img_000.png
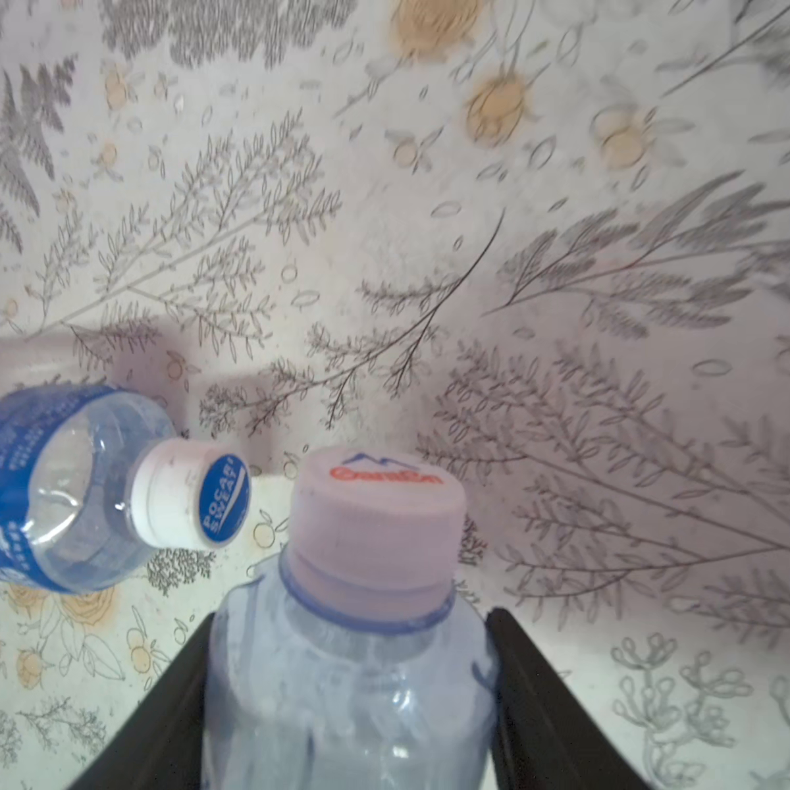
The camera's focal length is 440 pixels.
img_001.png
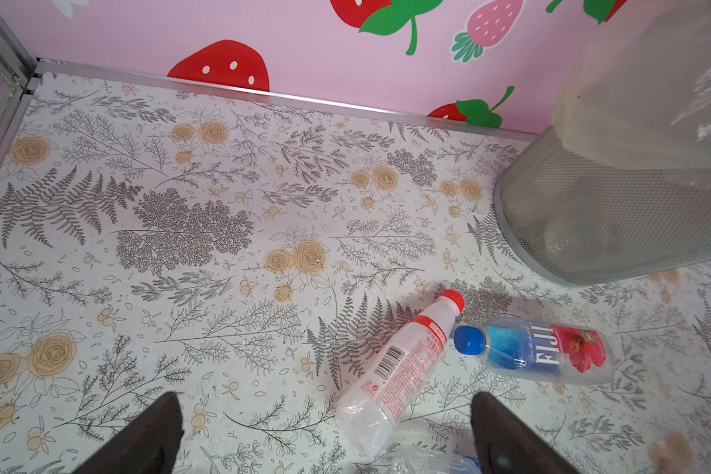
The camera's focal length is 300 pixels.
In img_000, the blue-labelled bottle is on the left.
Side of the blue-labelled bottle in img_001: right.
